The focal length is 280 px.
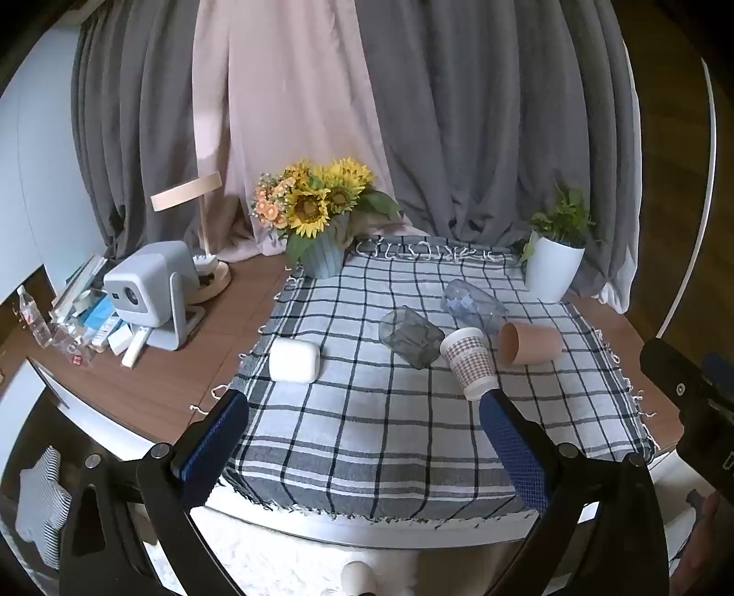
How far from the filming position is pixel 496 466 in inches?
11.42

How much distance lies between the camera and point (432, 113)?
49.5 centimetres

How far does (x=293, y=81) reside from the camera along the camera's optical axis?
1.584 feet

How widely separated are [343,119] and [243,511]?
0.844 meters

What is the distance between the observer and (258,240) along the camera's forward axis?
2.564 ft

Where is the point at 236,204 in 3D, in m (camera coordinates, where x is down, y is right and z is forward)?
(-0.318, -0.377, 0.736)

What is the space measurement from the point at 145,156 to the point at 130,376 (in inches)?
24.03

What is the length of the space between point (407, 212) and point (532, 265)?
367 millimetres

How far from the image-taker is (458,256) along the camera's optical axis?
715 millimetres

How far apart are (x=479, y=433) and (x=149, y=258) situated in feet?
2.019

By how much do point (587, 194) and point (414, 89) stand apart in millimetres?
481

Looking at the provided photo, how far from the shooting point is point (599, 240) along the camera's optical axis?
493mm

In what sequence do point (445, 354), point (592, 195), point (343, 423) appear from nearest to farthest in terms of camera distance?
1. point (343, 423)
2. point (445, 354)
3. point (592, 195)

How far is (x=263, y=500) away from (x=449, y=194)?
749 mm

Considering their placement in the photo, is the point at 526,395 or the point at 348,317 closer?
the point at 526,395

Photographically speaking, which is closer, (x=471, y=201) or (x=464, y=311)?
(x=464, y=311)

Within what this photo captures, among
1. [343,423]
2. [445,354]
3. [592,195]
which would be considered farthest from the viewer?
[592,195]

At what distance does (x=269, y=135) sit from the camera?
554 millimetres

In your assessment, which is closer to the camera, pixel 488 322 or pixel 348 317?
pixel 488 322

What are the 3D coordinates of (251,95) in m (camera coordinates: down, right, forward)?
(-0.515, -0.269, 0.485)

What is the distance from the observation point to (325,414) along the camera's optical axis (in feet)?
1.213

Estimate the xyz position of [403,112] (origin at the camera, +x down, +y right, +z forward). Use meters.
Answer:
(-0.458, 0.091, 0.527)

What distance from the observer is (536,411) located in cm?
34.7
